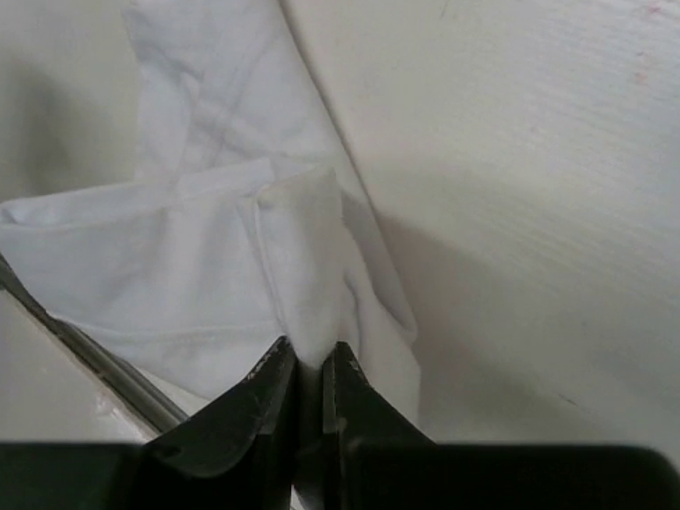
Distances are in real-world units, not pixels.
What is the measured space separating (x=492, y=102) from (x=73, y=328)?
352mm

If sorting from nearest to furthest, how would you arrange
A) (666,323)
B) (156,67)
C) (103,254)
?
1. (666,323)
2. (103,254)
3. (156,67)

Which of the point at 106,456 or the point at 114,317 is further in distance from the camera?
the point at 114,317

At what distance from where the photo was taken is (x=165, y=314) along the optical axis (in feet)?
0.923

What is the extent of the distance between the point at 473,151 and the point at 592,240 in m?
0.060

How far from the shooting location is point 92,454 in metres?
0.033

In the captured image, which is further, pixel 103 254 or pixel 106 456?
pixel 103 254

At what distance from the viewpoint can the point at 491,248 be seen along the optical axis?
23.5cm

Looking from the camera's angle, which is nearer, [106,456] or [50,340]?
[106,456]

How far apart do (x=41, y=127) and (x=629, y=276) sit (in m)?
0.388

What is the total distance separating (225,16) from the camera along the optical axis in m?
0.280

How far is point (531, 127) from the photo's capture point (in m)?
0.219

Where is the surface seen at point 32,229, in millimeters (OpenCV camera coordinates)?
(-154, -13, 272)

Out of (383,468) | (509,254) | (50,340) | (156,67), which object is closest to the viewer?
(383,468)

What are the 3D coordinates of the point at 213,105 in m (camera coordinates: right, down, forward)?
(-0.062, -0.074, 0.274)

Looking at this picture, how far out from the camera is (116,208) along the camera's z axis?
0.268 m

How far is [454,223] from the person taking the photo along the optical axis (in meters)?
0.242

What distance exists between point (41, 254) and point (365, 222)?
0.168 m

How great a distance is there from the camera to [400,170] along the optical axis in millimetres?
252

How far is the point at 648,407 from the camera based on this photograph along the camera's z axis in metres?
0.210

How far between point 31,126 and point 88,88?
0.076 metres

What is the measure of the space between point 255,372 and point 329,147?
16.5 centimetres

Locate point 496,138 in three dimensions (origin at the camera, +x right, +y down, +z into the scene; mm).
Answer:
(64, -47, 227)
